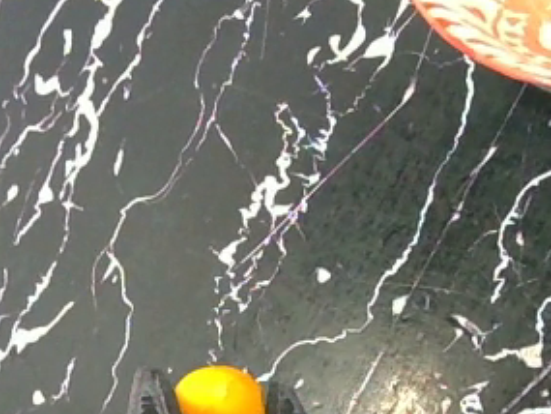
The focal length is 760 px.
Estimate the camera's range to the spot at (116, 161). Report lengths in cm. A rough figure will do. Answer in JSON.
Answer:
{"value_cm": 29}
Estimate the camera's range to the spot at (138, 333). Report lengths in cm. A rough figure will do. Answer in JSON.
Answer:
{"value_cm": 26}
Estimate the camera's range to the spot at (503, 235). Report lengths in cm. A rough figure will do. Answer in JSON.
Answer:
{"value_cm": 21}
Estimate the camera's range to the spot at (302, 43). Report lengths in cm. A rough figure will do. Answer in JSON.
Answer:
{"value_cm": 26}
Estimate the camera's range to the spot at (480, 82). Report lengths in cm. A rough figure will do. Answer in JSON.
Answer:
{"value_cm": 23}
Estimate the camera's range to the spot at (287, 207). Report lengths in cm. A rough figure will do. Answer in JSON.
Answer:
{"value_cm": 25}
